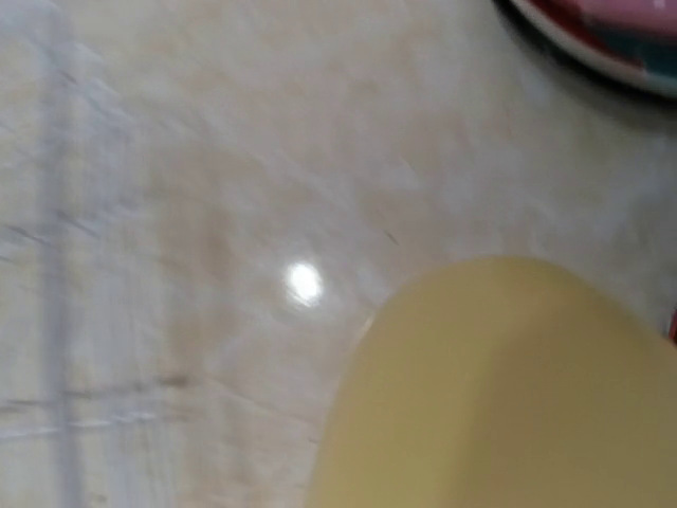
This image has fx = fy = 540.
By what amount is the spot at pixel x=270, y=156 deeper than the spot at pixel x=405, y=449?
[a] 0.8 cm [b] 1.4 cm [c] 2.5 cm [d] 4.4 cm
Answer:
[d]
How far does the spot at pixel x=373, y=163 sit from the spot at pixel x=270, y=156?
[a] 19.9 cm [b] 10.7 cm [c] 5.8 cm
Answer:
[c]
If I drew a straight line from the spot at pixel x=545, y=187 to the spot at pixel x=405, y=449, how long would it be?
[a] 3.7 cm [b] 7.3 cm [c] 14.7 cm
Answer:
[c]
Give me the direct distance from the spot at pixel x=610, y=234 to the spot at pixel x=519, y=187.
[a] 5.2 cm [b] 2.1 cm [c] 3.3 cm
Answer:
[a]
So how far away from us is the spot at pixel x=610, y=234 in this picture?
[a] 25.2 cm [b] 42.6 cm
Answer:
[a]
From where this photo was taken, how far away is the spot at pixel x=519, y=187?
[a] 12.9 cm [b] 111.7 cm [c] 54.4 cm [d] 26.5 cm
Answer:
[d]
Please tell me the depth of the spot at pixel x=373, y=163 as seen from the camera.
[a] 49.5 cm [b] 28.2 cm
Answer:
[b]
